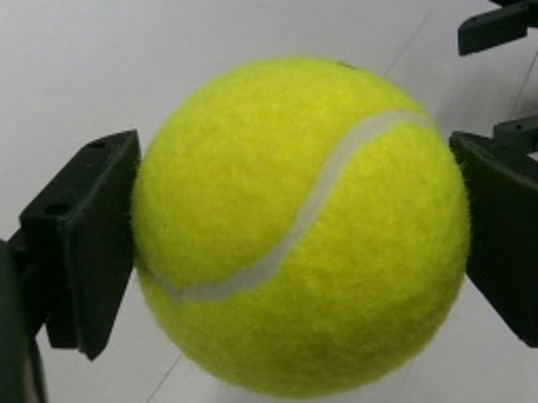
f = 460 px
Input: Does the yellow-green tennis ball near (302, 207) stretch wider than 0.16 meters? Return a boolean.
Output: false
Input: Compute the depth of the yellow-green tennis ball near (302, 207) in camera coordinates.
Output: 0.075 meters
